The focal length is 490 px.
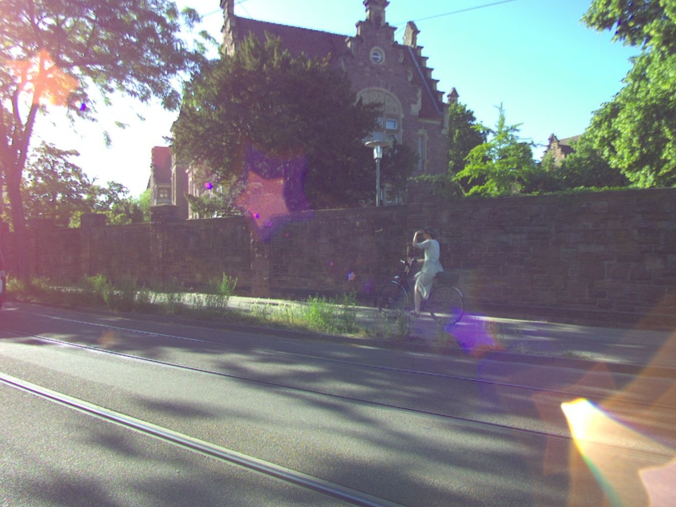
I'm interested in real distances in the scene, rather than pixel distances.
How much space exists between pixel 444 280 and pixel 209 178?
57.4ft

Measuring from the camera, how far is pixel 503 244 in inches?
383

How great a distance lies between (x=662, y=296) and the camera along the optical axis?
8318 millimetres

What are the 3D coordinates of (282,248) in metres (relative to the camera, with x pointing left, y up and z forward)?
(1.51, 0.14, 13.01)

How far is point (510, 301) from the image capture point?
967 cm

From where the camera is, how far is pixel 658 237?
8.40m

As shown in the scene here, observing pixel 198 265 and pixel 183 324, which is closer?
pixel 183 324

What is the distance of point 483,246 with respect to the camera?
32.6 feet

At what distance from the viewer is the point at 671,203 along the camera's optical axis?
27.2ft

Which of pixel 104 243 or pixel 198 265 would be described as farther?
pixel 104 243

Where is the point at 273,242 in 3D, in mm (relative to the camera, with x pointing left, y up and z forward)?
(1759, 295, 13088)

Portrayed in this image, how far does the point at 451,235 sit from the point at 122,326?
6.78 m

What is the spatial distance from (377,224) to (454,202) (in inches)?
72.5

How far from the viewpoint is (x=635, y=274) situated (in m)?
8.55

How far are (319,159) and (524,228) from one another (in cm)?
1195

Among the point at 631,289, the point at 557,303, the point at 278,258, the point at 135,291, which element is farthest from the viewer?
the point at 278,258

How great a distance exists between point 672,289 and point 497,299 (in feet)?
9.02

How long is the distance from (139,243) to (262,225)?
6008 millimetres

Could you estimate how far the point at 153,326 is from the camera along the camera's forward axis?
9.86 metres

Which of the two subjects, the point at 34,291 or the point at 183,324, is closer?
the point at 183,324

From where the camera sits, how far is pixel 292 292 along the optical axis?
498 inches

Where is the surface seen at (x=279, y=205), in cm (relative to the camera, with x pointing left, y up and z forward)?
(163, 130, 1342)

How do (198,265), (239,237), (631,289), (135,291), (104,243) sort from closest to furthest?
(631,289)
(135,291)
(239,237)
(198,265)
(104,243)
